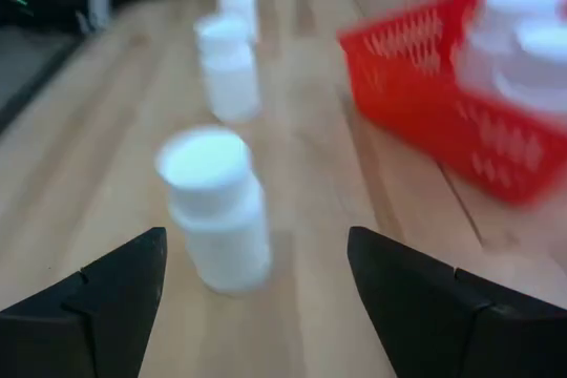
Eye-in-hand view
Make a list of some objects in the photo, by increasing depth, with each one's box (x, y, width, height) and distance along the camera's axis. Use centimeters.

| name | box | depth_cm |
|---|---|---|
| white plastic bottle | [156, 127, 116, 167] | 12.5 |
| white plastic bottle | [455, 0, 108, 96] | 18.5 |
| white plastic bottle | [195, 15, 66, 108] | 24.0 |

